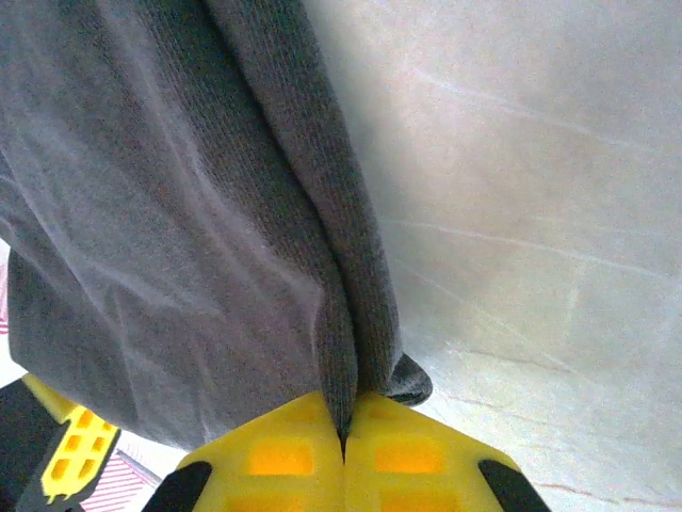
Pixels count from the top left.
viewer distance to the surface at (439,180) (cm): 7
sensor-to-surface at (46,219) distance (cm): 16
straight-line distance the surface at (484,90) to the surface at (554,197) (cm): 2
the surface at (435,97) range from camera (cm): 7
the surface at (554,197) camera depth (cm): 6
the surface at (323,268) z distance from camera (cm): 9
